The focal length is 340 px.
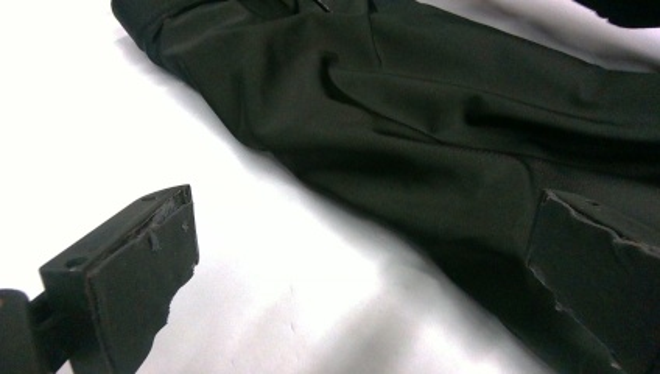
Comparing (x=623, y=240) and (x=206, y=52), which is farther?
(x=206, y=52)

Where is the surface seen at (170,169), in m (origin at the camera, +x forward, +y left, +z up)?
(0.159, 0.075, 0.008)

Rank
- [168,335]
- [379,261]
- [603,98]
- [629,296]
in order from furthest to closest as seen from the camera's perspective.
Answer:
[603,98], [379,261], [168,335], [629,296]

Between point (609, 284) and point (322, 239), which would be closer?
point (609, 284)

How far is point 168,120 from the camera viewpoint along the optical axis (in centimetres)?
17.5

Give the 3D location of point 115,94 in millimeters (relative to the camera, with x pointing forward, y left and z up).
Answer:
(182, 116, 50)

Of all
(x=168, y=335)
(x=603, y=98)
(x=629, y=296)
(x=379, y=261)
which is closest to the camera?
(x=629, y=296)

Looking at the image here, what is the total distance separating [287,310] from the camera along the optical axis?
0.129 m

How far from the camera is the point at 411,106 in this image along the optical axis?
17.3 centimetres

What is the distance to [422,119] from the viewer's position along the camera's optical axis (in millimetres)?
172

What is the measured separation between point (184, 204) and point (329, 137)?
0.072 metres

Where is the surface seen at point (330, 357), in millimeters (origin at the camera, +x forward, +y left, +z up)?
(121, -1, -62)

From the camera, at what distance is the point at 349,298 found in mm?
134

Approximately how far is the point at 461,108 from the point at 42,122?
8.30 inches

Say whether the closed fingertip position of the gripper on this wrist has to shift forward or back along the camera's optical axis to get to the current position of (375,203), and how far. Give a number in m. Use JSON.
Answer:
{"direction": "forward", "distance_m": 0.024}

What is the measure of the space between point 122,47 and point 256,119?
11.5 cm

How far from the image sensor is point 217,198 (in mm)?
152

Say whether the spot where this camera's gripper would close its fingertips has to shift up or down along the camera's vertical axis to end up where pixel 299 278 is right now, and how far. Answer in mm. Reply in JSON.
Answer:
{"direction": "down", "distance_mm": 30}

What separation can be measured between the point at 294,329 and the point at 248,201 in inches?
2.33

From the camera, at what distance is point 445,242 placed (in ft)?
0.395

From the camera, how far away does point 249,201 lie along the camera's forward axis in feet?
0.504

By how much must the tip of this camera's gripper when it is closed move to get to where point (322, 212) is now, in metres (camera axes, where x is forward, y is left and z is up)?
(0.042, 0.013, -0.005)

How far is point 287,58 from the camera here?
0.174 m

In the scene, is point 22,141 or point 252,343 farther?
point 22,141

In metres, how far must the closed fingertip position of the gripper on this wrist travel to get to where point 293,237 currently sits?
0.045

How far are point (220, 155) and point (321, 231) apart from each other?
0.064 m

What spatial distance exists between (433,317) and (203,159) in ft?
0.410
